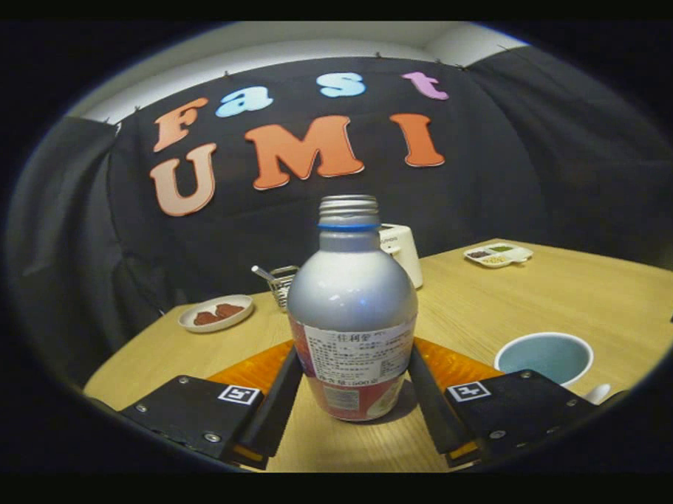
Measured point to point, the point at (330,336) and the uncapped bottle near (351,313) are 15 mm apart.
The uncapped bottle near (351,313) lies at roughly 93 mm from the camera.
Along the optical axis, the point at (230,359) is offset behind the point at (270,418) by 262 mm.
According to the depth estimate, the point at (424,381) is 89 mm from the camera.
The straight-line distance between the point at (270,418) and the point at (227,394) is 19 mm.
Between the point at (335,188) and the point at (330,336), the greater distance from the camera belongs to the point at (335,188).
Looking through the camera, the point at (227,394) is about 69 mm away.
